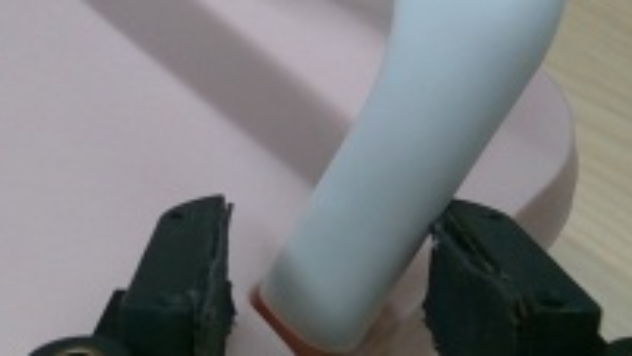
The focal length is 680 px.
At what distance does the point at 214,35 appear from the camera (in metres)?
0.177

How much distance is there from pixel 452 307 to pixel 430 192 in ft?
0.050

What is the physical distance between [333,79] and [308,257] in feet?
0.251

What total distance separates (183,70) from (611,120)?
232 millimetres

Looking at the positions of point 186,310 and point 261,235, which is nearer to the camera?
point 186,310

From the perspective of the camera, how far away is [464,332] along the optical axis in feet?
0.283

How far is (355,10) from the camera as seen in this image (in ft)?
0.603

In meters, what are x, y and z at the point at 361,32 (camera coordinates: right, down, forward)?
(0.011, -0.037, 0.179)

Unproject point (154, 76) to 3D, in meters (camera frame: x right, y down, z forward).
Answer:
(-0.040, -0.025, 0.169)

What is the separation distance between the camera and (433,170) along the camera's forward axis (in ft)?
0.289

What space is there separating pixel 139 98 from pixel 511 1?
0.363ft

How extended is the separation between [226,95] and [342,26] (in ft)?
0.122

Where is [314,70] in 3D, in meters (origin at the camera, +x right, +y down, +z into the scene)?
(-0.001, -0.027, 0.170)

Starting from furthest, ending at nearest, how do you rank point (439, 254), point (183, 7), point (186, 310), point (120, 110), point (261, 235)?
point (183, 7)
point (120, 110)
point (261, 235)
point (439, 254)
point (186, 310)

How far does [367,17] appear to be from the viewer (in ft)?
0.598

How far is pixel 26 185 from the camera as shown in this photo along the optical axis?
14.6 centimetres

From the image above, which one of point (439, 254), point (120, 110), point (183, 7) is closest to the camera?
point (439, 254)

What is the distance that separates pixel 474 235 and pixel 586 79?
281mm

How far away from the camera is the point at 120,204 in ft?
0.464

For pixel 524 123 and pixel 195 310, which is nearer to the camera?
pixel 195 310

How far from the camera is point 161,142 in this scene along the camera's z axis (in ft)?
0.514

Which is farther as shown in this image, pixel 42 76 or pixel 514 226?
pixel 42 76

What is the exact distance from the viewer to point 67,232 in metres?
0.135
